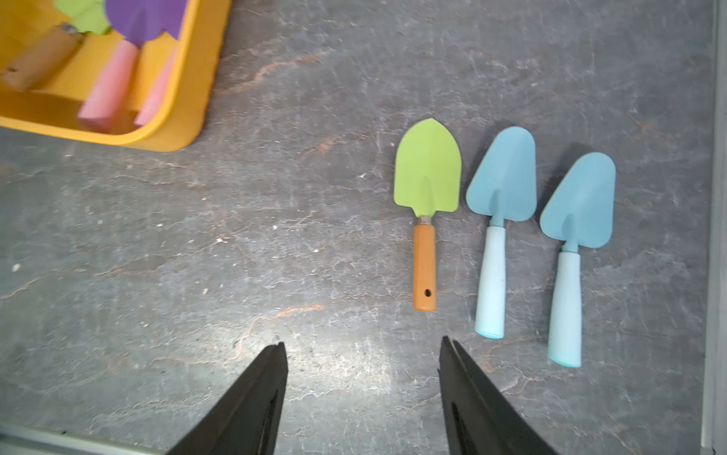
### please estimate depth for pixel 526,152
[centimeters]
26.8 centimeters

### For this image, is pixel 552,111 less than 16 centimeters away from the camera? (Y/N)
N

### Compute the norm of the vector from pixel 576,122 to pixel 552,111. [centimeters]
2.9 centimeters

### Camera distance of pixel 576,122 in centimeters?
28.9 centimeters

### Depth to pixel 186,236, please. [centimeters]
29.0 centimeters

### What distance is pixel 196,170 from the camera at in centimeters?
29.6 centimeters

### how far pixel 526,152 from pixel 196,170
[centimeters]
36.7 centimeters

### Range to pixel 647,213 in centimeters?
27.9 centimeters

